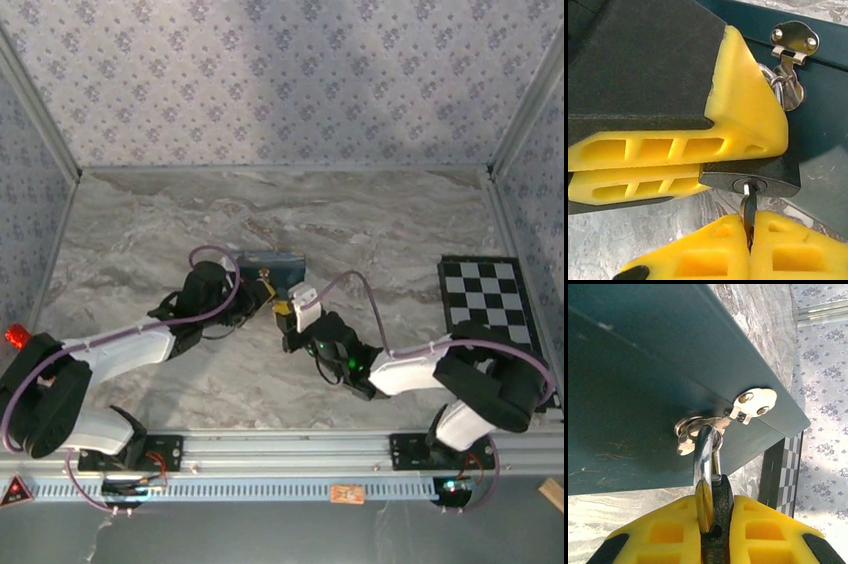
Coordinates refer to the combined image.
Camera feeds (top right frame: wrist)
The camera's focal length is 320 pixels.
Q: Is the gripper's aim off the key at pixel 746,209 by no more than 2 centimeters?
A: Yes
